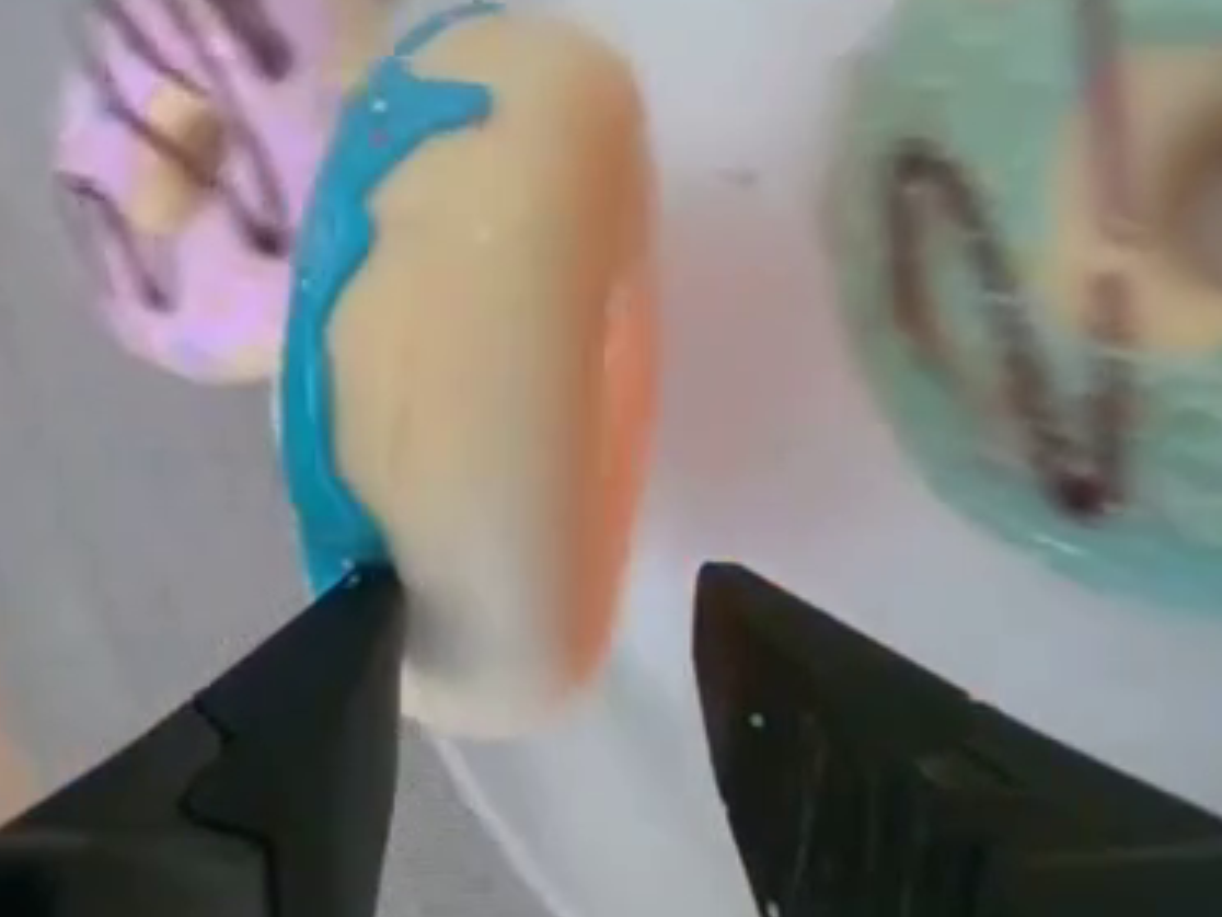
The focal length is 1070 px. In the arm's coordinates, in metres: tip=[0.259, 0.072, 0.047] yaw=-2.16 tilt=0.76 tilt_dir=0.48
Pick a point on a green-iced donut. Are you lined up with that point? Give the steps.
Green-iced donut: at (1213, 238)
Going straight down, the gripper lands at: (573, 617)
Offset right in the image: about 0.052 m
Offset up in the image: about 0.036 m
Image right, in the arm's axes = (cos(yaw), sin(yaw)) = (cos(-2.16), sin(-2.16)) = (-0.556, -0.831)
Image up, in the arm's axes = (-sin(yaw), cos(yaw)) = (0.831, -0.556)
Move = offset right * image right + offset up * image up = 0.052 * (-0.556, -0.831) + 0.036 * (0.831, -0.556) = (0.001, -0.063) m
New position = tip + move = (0.259, 0.072) + (0.001, -0.063) = (0.260, 0.009) m
Length of the move = sqrt(0.001^2 + (-0.063)^2) = 0.063 m
Lined up (within 0.02 m)? 0.063 >= 0.02, so no
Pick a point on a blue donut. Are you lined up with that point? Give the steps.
Blue donut: at (471, 340)
Going straight down, the gripper lands at: (573, 617)
Offset right in the image: about -0.001 m
Offset up in the image: about 0.027 m
Image right, in the arm's axes = (cos(yaw), sin(yaw)) = (cos(-2.16), sin(-2.16)) = (-0.556, -0.831)
Image up, in the arm's axes = (-sin(yaw), cos(yaw)) = (0.831, -0.556)
Move = offset right * image right + offset up * image up = -0.001 * (-0.556, -0.831) + 0.027 * (0.831, -0.556) = (0.023, -0.014) m
New position = tip + move = (0.259, 0.072) + (0.023, -0.014) = (0.282, 0.058) m
Length of the move = sqrt(0.023^2 + (-0.014)^2) = 0.027 m
Lined up (within 0.02 m)? 0.027 >= 0.02, so no
